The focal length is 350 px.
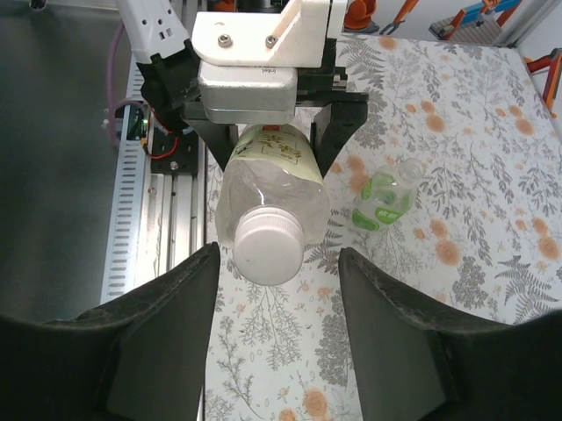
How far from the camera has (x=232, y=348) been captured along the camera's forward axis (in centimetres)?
44.5

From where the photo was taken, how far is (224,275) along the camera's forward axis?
1.578 feet

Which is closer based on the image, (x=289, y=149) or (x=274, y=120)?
(x=274, y=120)

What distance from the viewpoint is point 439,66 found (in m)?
0.735

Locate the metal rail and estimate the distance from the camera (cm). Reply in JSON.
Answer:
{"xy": [162, 228], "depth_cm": 49.5}

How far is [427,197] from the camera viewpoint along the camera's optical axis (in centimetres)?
59.0

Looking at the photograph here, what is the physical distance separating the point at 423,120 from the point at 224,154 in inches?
20.93

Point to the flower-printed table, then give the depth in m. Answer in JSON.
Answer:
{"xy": [457, 290], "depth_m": 0.528}

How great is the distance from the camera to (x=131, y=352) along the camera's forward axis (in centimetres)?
6.3

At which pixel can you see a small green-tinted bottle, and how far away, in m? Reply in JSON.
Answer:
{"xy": [384, 197], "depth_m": 0.445}

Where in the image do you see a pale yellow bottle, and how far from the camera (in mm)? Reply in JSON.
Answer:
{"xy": [268, 180], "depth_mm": 173}

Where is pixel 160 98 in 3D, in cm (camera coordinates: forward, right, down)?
(45.8, -16.3, -14.7)

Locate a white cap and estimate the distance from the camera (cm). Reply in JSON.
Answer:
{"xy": [270, 248], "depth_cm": 14.4}

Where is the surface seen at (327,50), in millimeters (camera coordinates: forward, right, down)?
(143, 19, -66)

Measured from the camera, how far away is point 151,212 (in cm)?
50.1

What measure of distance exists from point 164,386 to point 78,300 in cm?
43.4

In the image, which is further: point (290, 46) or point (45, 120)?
point (45, 120)

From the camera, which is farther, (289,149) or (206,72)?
(289,149)

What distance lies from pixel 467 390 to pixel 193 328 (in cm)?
7.8

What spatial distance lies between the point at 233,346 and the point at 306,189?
0.338 meters

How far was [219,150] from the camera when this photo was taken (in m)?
0.249

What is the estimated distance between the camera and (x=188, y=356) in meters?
0.100
